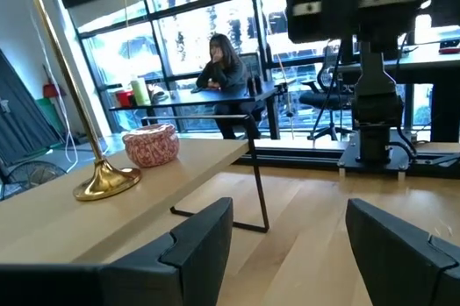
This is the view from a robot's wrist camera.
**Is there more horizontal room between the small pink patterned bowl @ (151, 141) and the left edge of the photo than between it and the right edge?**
no

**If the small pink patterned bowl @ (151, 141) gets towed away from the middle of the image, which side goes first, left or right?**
left

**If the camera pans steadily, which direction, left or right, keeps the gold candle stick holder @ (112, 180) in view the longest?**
left

